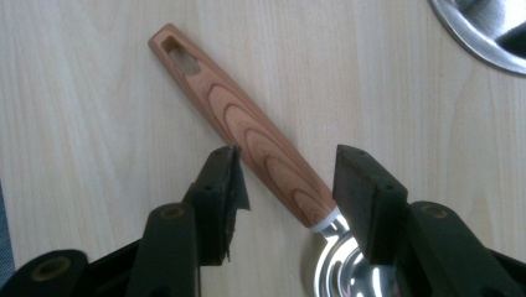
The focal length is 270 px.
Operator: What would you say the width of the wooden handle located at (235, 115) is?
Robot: Roughly 23 mm
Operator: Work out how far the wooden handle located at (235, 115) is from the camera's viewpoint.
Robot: Roughly 129 mm
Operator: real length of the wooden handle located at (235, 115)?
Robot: Roughly 122 mm
